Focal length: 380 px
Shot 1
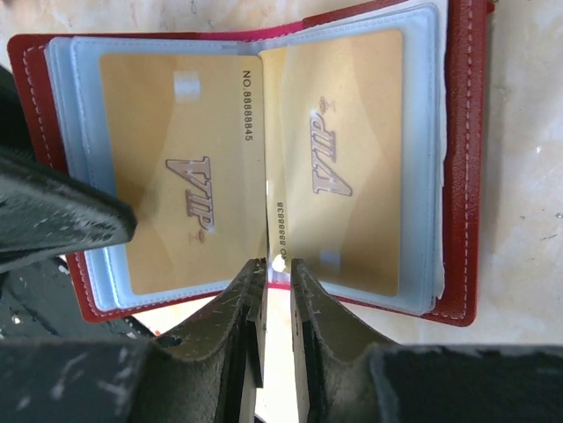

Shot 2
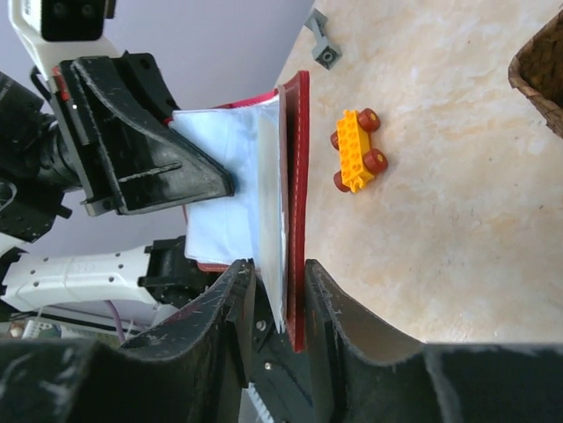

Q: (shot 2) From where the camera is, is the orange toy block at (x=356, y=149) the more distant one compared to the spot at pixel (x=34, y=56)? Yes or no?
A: Yes.
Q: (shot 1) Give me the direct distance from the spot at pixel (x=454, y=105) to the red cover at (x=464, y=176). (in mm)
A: The spot at pixel (x=454, y=105) and the red cover at (x=464, y=176) are 21 millimetres apart.
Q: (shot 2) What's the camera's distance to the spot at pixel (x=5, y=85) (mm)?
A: Seen from the camera, the spot at pixel (x=5, y=85) lies at a depth of 269 millimetres.
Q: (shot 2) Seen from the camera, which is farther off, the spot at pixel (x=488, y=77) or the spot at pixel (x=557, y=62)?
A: Of the spot at pixel (x=488, y=77) and the spot at pixel (x=557, y=62), the more remote from the camera is the spot at pixel (x=488, y=77).
